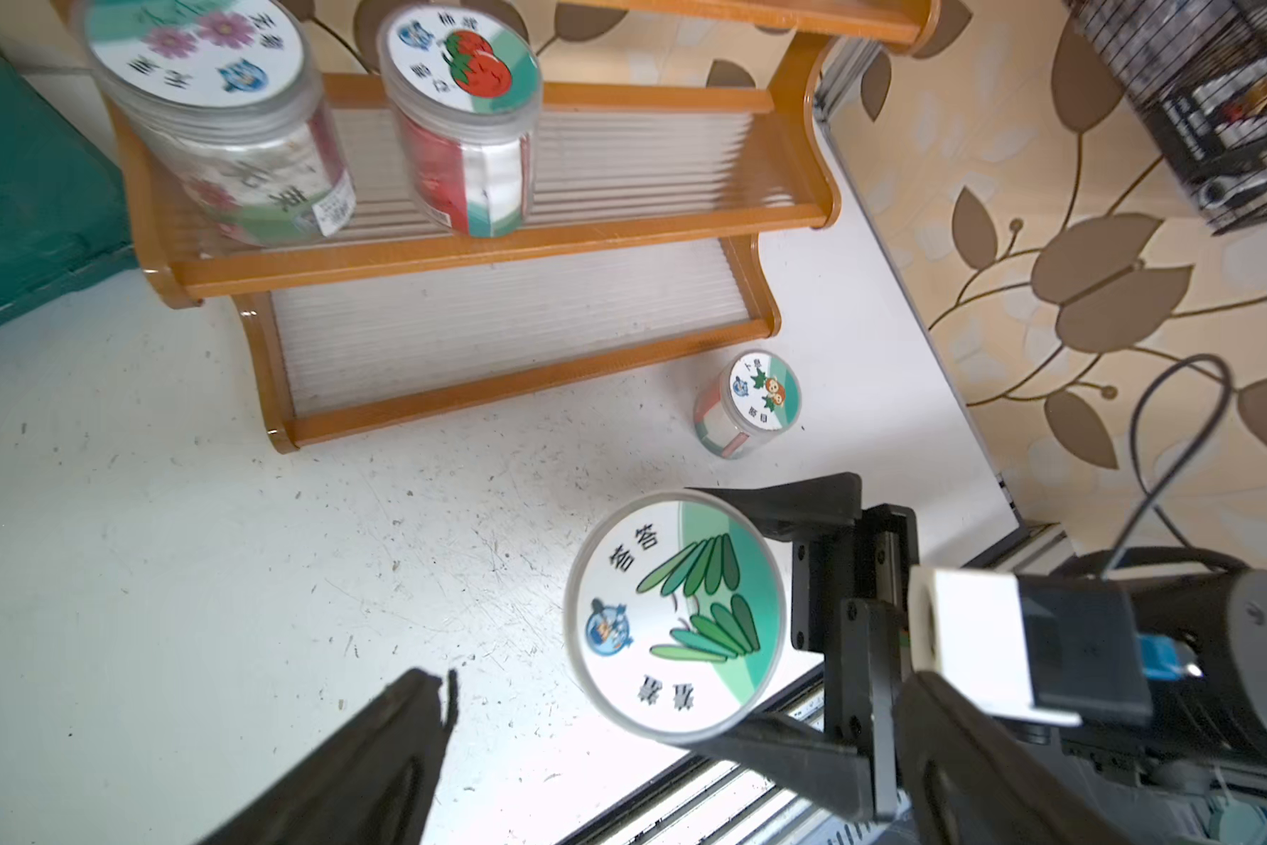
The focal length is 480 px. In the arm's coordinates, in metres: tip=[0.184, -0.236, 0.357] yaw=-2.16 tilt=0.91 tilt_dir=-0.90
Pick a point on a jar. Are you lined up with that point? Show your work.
Jar: at (203, 69)
Going straight down, the gripper lands at: (589, 668)
Error right in the picture ≈ -0.182 m
Error up in the picture ≈ 0.229 m
Picture right, in the arm's axes = (cos(yaw), sin(yaw)) = (cos(-2.16), sin(-2.16)) = (-0.556, -0.831)
Picture up, in the arm's axes = (-sin(yaw), cos(yaw)) = (0.831, -0.556)
Move = error right · picture right + error up · picture up = -0.182 · (-0.556, -0.831) + 0.229 · (0.831, -0.556) = (0.291, 0.024) m
Goal = tip + move = (0.184, -0.236) + (0.291, 0.024) = (0.475, -0.212) m
Length of the move = √(0.291² + 0.024²) = 0.292 m
Lined up (within 0.02 m)? 0.292 ≥ 0.02, so no
